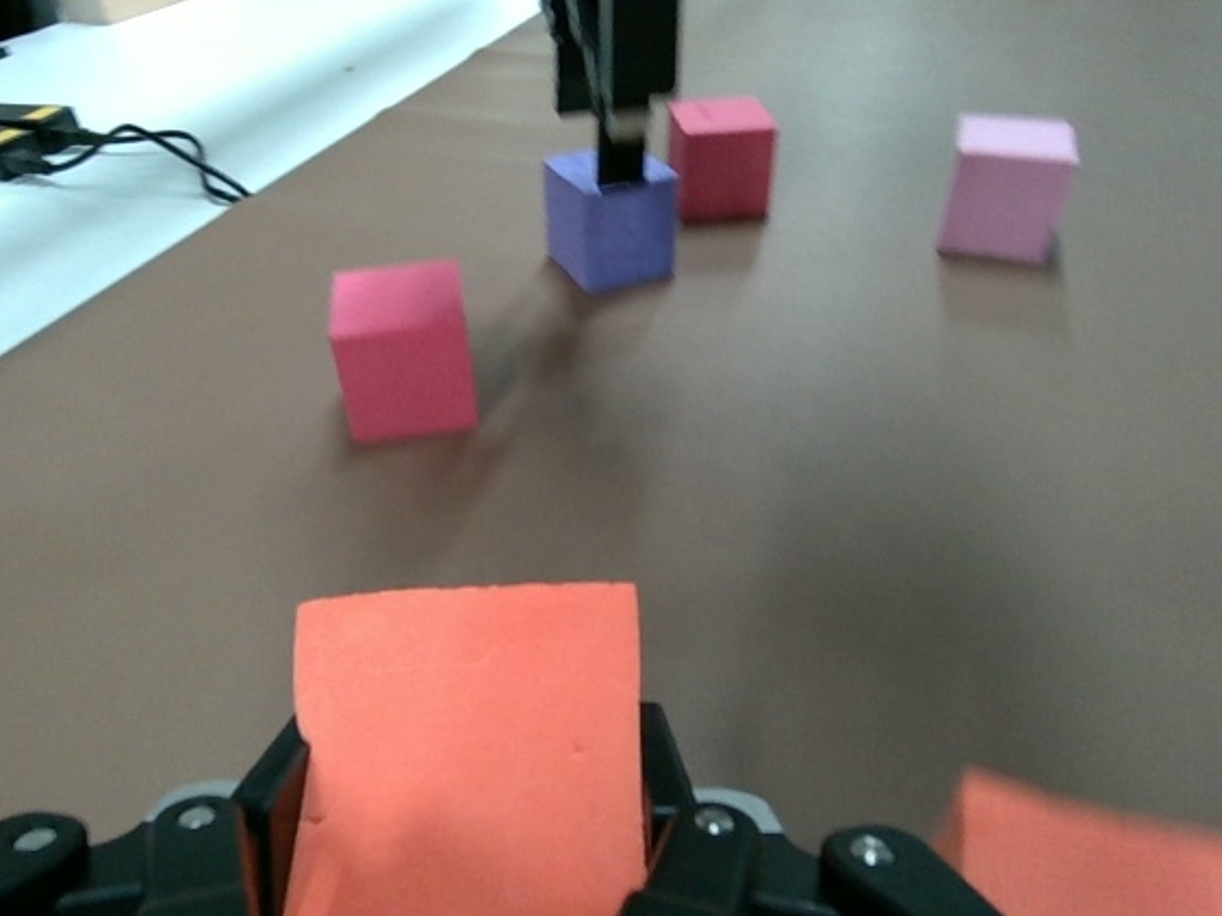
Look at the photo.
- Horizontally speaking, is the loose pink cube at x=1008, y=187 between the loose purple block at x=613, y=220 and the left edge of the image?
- no
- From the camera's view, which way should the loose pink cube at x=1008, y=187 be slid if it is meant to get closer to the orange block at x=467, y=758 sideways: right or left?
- left
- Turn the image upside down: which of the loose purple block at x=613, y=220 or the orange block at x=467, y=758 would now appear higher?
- the orange block
